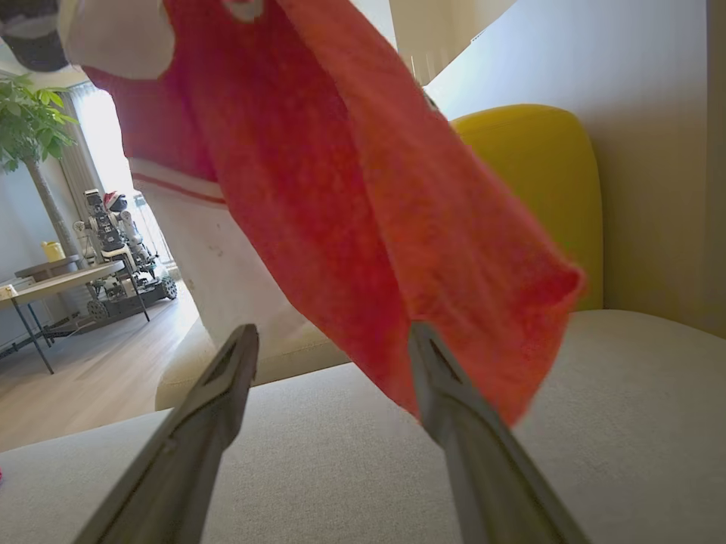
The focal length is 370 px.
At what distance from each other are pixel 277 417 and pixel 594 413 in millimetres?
300

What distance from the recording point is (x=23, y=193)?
2.829 metres

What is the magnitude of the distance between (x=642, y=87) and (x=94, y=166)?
4.083 metres

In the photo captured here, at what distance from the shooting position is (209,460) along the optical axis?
0.069 metres

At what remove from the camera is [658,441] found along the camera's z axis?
0.933 feet

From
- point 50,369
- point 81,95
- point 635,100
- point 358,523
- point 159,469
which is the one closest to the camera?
point 159,469

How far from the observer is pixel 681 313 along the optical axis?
0.523 metres

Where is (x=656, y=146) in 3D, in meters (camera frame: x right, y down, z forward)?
(0.374, -0.160, 0.510)

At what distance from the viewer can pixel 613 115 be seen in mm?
567

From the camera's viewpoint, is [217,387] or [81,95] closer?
[217,387]

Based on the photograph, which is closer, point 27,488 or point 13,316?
point 27,488

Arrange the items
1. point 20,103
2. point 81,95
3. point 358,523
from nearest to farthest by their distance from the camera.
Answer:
1. point 358,523
2. point 20,103
3. point 81,95

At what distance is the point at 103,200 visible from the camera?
2.599 m

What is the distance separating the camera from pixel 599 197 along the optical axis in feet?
1.994

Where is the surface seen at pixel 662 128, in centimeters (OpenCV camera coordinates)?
(37.2, -17.8, 49.4)

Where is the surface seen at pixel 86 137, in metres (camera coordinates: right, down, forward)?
(-2.574, -1.264, 3.258)

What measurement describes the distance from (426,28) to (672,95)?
1447mm

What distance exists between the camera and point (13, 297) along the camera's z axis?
1795 millimetres

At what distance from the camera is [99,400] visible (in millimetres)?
1435

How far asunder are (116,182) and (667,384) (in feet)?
13.596

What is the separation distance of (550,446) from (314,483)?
0.619 feet

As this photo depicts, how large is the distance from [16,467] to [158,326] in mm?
1982

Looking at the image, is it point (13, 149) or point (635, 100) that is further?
point (13, 149)
